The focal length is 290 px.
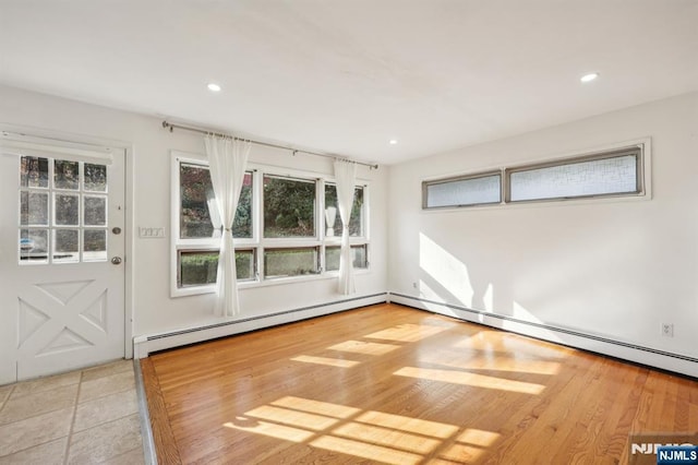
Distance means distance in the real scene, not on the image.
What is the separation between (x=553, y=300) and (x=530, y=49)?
280cm

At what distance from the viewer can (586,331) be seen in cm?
325

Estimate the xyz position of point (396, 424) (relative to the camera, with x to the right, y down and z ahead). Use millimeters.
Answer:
(327, 1318, 2023)

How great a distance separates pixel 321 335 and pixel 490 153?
11.1 ft

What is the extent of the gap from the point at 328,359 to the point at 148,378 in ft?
5.41

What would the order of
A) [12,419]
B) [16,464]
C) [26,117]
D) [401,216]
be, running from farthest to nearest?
[401,216], [26,117], [12,419], [16,464]

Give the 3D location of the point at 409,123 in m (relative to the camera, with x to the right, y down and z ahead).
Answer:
(0.71, -1.28, 3.47)

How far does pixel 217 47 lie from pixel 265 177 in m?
2.19

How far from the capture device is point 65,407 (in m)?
2.21

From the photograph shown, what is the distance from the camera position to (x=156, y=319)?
3236mm

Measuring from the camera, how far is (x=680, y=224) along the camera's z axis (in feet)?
8.95

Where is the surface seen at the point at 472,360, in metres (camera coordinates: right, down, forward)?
(1.28, 1.32, 3.03)

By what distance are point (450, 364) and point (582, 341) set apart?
5.25ft

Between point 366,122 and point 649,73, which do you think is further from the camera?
point 366,122

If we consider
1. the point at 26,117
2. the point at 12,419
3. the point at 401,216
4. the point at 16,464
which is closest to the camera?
the point at 16,464

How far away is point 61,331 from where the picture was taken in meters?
2.75

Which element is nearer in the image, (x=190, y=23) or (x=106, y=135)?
(x=190, y=23)

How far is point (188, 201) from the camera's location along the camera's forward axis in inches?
139

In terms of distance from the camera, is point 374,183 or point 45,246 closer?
point 45,246

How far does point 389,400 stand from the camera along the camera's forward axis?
231cm

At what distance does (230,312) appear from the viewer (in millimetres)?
3553

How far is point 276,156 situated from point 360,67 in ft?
7.23

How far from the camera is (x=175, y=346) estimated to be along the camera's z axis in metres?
3.33
